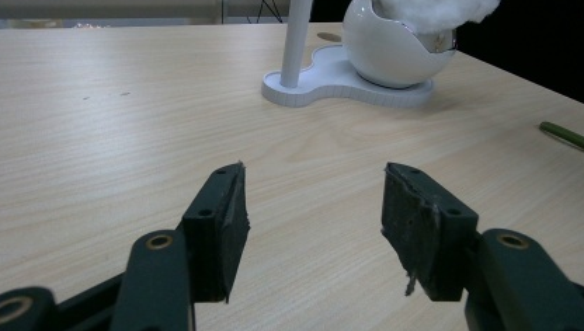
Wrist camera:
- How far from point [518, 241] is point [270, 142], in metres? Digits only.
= 0.216
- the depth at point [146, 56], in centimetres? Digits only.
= 36.5
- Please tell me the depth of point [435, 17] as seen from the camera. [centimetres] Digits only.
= 31.8
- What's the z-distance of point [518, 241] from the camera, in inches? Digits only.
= 2.6
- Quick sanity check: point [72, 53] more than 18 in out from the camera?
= No
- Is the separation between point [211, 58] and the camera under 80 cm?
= Yes
